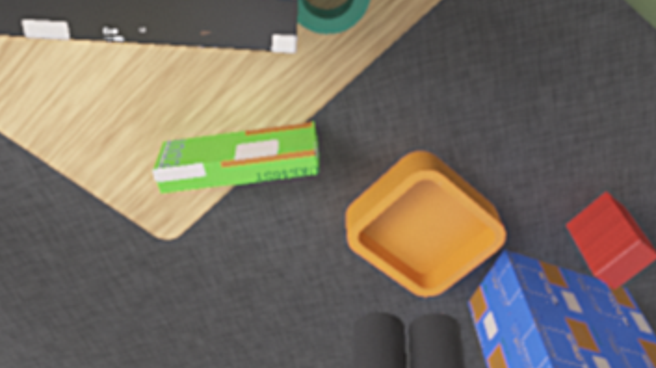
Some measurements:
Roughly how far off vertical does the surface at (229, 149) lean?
0°.

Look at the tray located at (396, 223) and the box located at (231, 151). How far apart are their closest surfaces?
0.053 m.

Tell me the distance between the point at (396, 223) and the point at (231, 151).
0.138 m.

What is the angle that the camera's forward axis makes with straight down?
33°.

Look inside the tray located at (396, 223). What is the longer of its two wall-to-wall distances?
0.082 m.

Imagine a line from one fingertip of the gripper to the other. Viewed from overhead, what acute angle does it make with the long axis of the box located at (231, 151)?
7°.

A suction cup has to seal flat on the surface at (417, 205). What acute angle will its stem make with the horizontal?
90°.

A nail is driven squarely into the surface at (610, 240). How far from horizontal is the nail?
0°.

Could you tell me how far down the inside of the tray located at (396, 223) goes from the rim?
0.019 m.

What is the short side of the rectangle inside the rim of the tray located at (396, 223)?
0.072 m.

